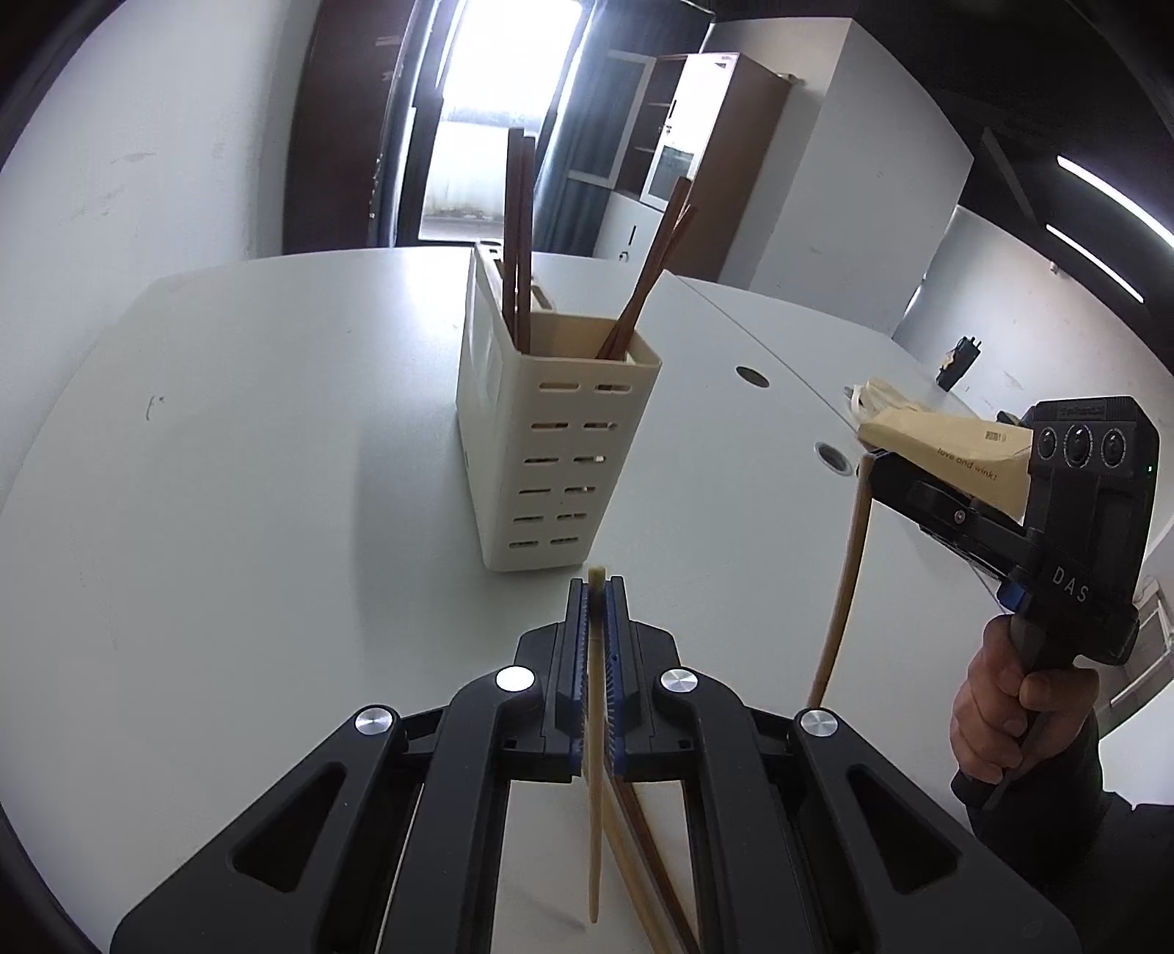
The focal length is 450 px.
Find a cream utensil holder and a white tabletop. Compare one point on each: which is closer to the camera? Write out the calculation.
Cream utensil holder: pixel (547, 441), depth ≈ 22.1 cm
White tabletop: pixel (257, 441), depth ≈ 29.5 cm
Depths: 22.1 < 29.5
Answer: cream utensil holder
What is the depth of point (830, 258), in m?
2.149
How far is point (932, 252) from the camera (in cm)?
229.4
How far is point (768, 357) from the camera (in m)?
0.714
